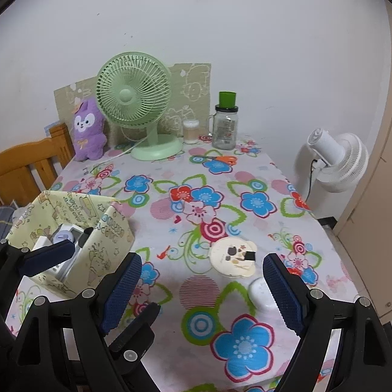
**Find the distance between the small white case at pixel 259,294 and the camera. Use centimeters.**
The small white case at pixel 259,294 sits about 21.7 centimeters away.

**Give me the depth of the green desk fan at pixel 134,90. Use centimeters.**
I'd say 37.2 centimeters.

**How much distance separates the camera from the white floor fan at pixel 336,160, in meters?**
Roughly 0.582 meters.

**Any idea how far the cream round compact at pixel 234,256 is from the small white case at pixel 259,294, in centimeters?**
roughly 7.6 centimeters

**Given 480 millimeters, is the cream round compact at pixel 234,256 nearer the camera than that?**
yes

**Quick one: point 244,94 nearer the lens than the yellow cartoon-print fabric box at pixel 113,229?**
no

